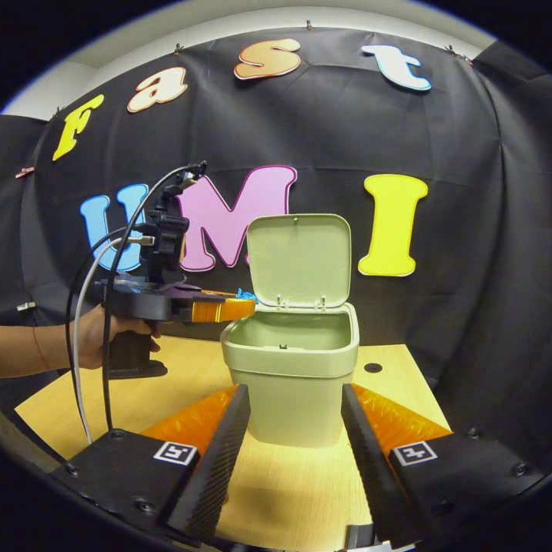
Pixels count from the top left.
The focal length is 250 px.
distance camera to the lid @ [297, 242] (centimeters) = 41.8
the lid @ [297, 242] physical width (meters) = 0.180
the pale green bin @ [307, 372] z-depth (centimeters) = 27.1
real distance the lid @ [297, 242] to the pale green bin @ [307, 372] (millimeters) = 247
